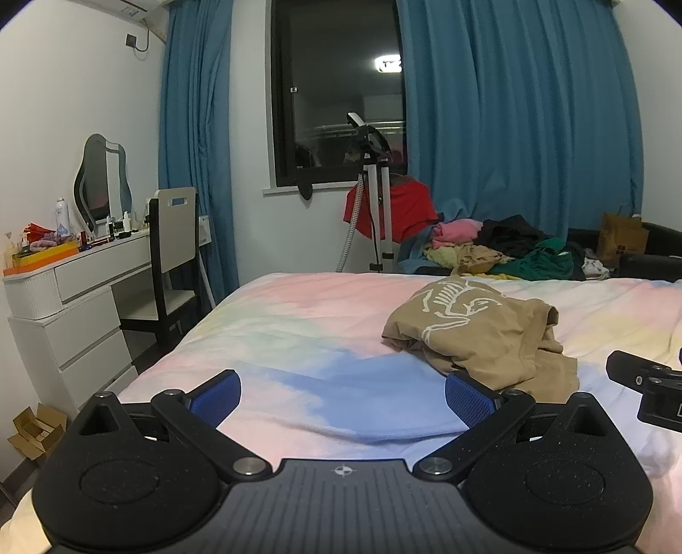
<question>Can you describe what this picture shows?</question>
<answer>A black gripper with two blue-padded fingers faces a bed with a crumpled tan garment on it, in a bedroom with a white vanity, a chair, blue curtains and a pile of clothes by the window.</answer>
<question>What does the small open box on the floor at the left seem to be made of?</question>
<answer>It seems to be made of cardboard.</answer>
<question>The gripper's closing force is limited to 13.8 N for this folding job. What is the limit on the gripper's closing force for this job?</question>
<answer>The closing force is limited to 13.8 N.</answer>
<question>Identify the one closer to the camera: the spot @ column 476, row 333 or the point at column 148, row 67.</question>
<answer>The spot @ column 476, row 333.</answer>
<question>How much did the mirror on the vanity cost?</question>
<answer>Can't tell from a photo.</answer>
